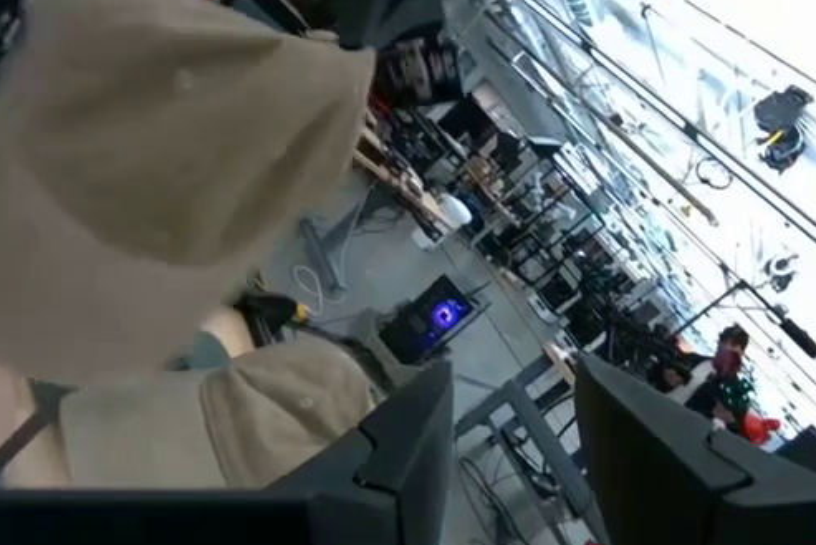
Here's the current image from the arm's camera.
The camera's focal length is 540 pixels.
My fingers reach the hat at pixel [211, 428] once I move 6.4 inches left, 5.4 inches down and 7.0 inches forward.
